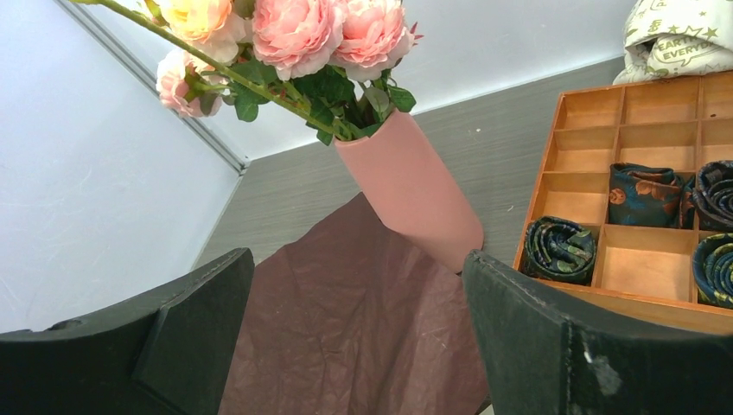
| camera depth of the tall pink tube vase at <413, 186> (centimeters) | 43.3 |
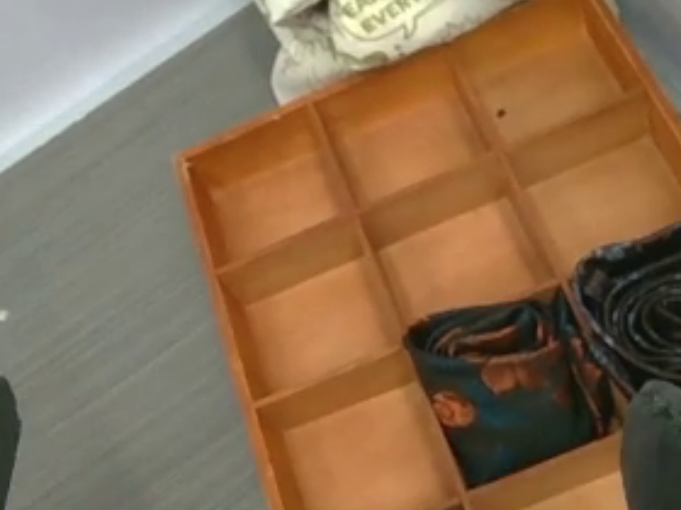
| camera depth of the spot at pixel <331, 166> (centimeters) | 59.9 |
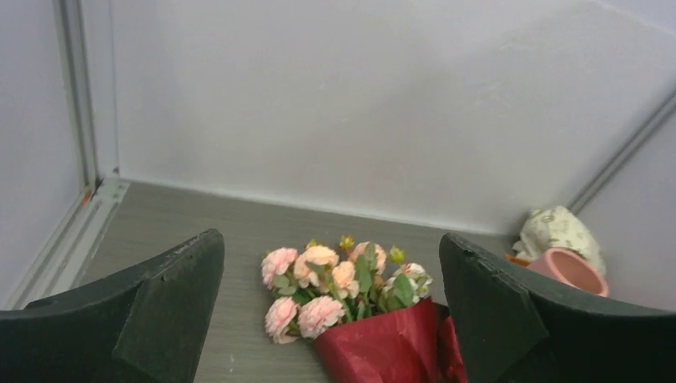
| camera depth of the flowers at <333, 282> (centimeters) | 61.8 |
